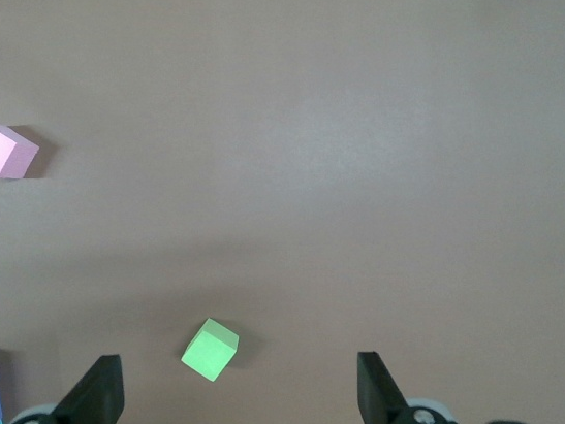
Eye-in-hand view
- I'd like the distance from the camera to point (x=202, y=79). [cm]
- That's 62.3 centimetres.
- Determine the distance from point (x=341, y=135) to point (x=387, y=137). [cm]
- They're about 7.3 centimetres apart.
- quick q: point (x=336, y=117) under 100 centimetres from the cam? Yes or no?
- Yes
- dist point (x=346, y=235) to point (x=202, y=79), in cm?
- Straight line: 33.5 centimetres.
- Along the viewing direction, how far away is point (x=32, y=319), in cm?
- Roughly 63.8 centimetres from the viewpoint.
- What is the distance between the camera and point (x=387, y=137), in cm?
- 63.6 centimetres from the camera.
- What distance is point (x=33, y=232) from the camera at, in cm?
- About 63.0 centimetres from the camera.
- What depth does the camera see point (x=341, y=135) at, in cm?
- The camera is 63.4 centimetres from point (x=341, y=135).
